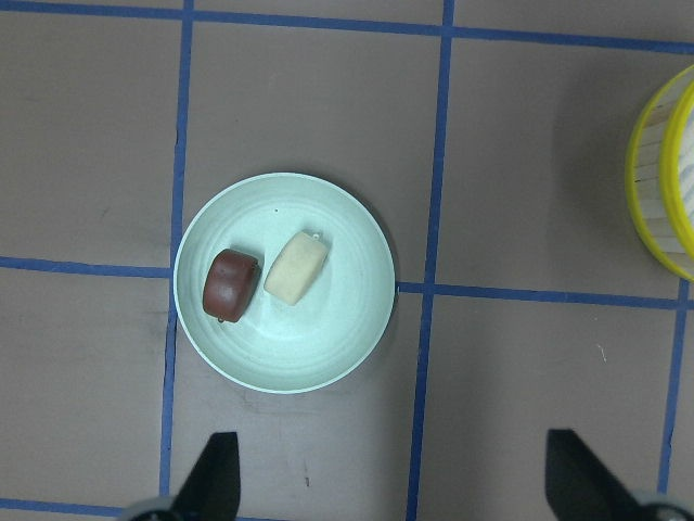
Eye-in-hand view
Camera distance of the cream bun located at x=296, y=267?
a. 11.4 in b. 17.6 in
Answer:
b. 17.6 in
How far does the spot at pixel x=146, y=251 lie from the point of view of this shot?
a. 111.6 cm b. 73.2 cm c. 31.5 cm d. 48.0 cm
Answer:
d. 48.0 cm
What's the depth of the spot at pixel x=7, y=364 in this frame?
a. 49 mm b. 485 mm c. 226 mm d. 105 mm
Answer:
b. 485 mm
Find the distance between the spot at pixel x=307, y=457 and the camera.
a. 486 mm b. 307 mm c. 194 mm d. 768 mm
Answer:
a. 486 mm
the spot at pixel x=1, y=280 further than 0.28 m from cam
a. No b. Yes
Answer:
b. Yes
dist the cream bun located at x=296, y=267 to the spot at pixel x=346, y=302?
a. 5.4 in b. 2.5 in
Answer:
b. 2.5 in
